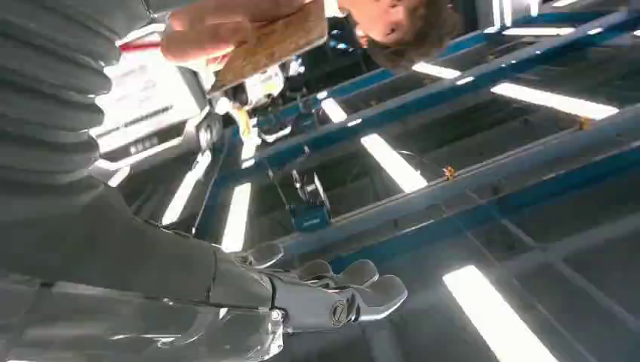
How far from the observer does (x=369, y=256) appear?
2.109m
